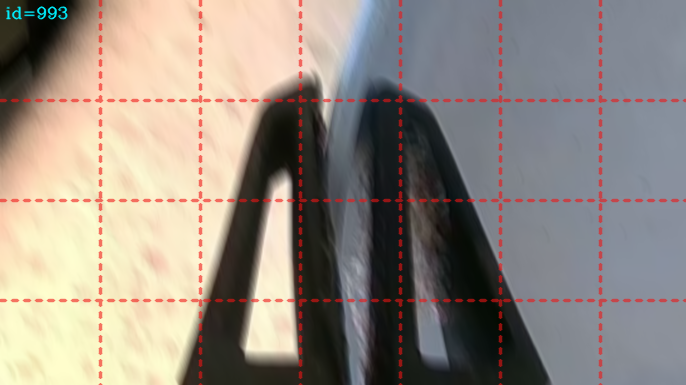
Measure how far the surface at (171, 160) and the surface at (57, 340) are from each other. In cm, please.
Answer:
4.3
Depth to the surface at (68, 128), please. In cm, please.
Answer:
14.6
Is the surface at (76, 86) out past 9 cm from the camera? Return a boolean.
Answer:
true
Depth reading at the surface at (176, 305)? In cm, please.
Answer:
16.2
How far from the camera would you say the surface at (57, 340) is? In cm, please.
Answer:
15.7
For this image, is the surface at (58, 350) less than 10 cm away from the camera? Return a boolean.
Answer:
false
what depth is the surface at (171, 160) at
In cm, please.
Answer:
15.4
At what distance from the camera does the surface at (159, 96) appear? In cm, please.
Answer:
15.0
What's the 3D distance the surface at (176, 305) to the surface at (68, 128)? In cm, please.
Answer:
4.2
